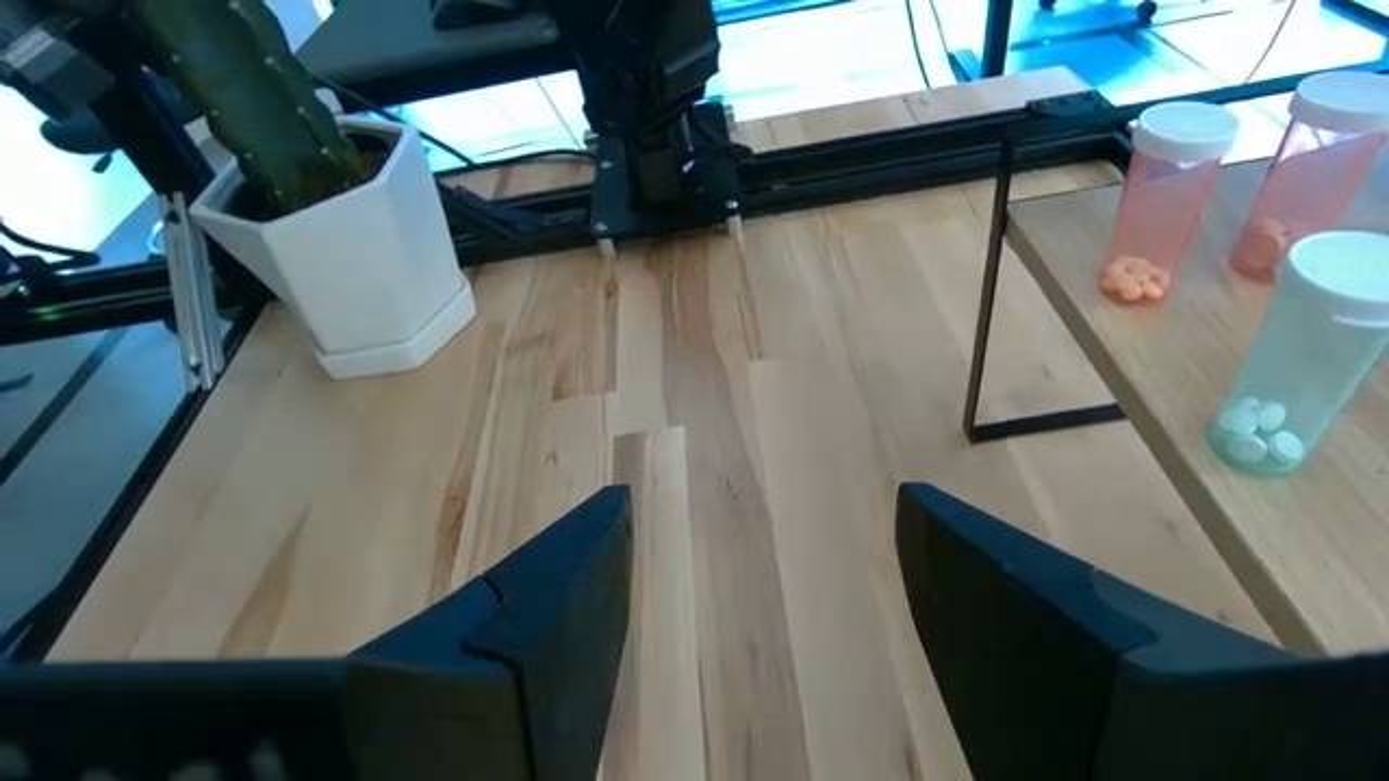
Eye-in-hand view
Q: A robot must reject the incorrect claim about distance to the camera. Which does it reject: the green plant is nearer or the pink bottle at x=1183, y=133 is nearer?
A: The green plant is nearer
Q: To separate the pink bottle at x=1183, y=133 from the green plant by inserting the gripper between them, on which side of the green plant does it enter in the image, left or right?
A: Right
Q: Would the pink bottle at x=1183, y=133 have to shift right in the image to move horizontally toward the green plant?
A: No
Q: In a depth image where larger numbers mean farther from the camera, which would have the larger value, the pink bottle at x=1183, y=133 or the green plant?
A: The green plant
